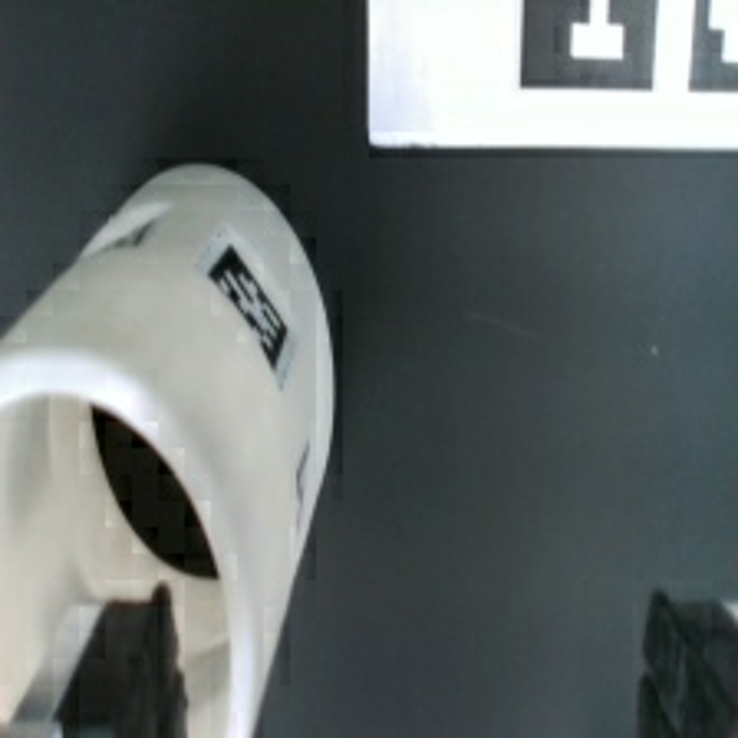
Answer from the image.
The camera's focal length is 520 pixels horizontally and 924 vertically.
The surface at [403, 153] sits 18 centimetres from the camera.
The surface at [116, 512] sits 19 centimetres from the camera.
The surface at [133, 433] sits 18 centimetres from the camera.
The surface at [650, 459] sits 20 centimetres from the camera.
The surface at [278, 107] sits 18 centimetres from the camera.
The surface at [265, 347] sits 14 centimetres from the camera.
